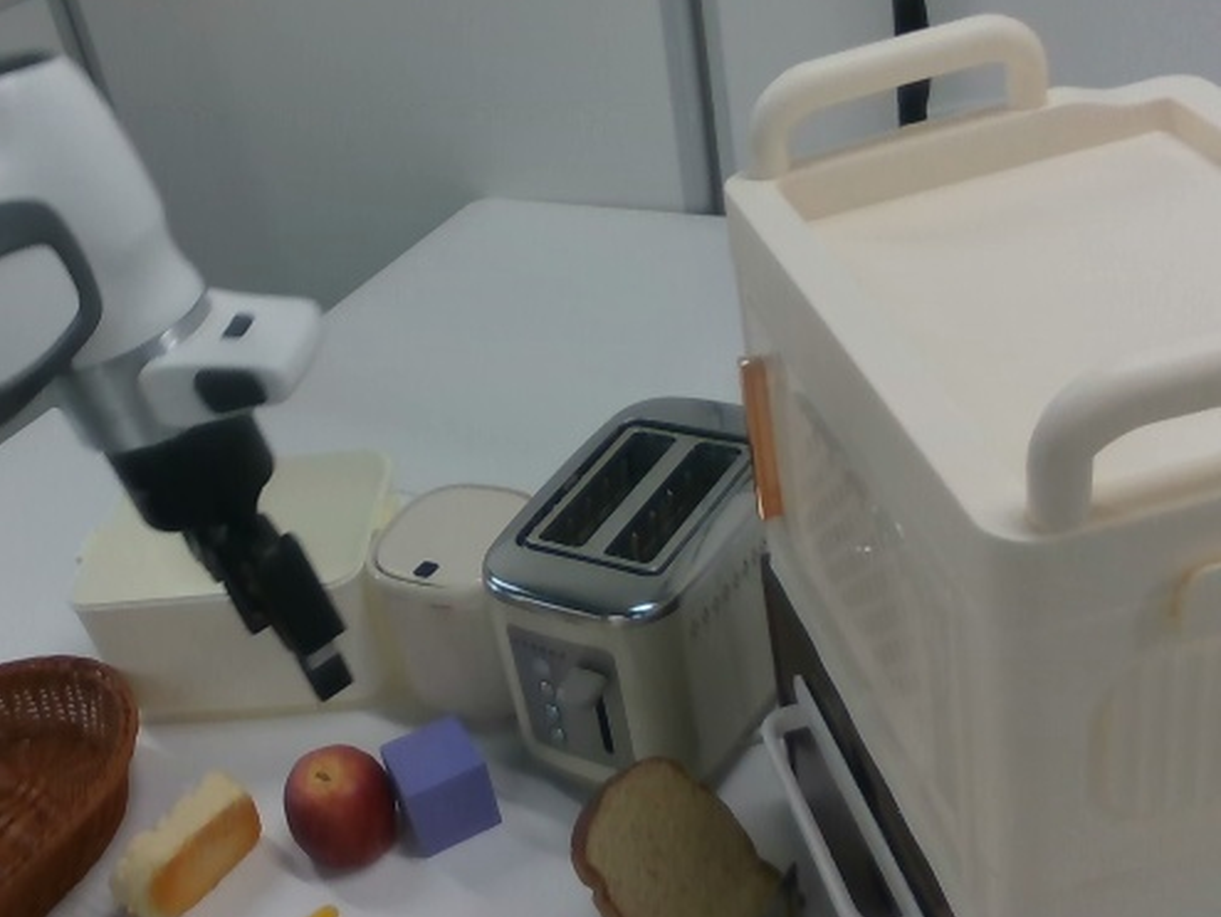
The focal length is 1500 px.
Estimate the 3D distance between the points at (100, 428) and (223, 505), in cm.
7.0
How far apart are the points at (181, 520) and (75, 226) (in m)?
0.156
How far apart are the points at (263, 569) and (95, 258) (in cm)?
16.4
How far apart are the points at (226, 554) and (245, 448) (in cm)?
6.1
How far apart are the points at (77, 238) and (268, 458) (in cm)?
15.4
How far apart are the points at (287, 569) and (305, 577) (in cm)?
1.0
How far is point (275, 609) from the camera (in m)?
0.714
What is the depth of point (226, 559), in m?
0.751
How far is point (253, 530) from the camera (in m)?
0.733
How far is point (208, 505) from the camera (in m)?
0.719
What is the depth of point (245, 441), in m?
0.725
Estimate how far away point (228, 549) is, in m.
0.739
